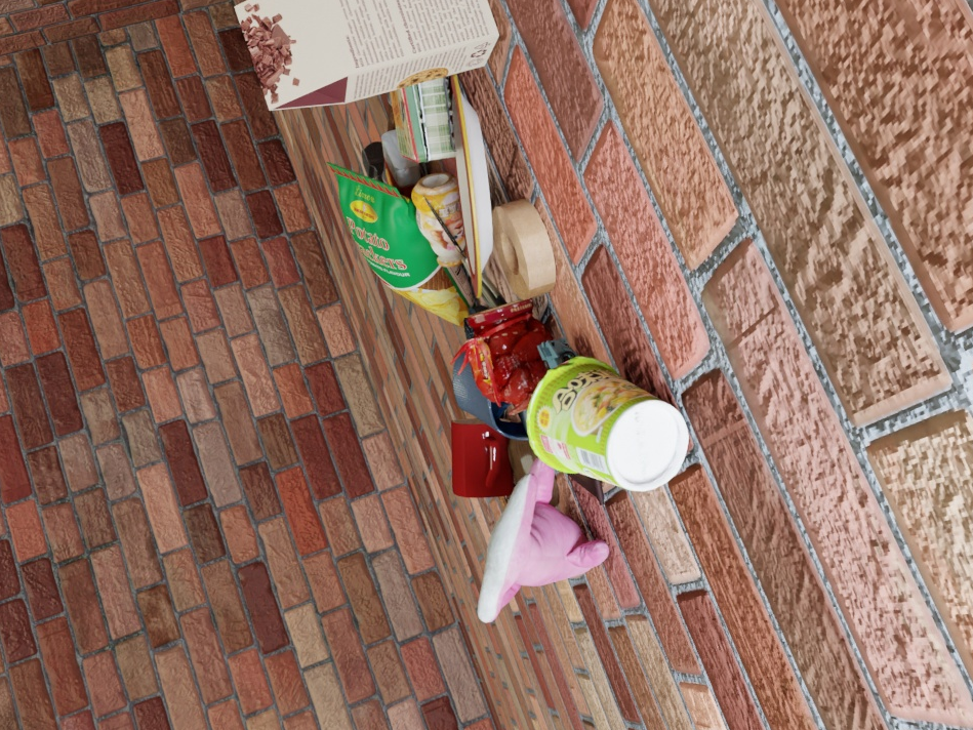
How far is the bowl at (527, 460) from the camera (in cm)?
118.7
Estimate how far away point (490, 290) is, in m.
1.068
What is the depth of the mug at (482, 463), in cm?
123.9
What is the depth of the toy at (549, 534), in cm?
101.8
